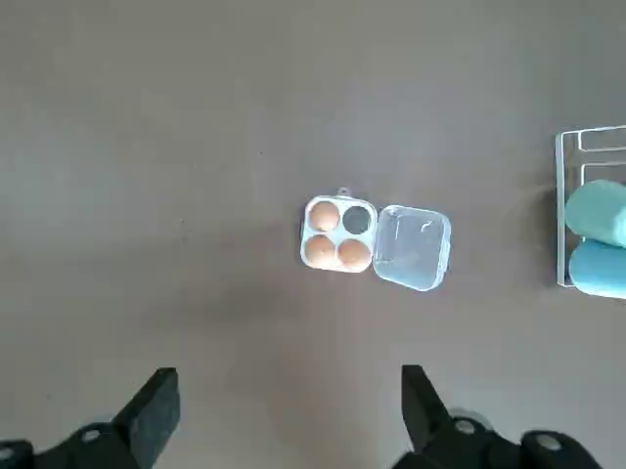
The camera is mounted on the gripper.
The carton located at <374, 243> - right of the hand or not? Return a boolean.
true
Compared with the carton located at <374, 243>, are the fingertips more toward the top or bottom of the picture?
The fingertips are nearer the bottom of the picture than the carton located at <374, 243>.
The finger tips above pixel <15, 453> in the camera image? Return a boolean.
True.
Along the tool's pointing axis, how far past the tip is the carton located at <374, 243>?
Around 38.0 centimeters forward.
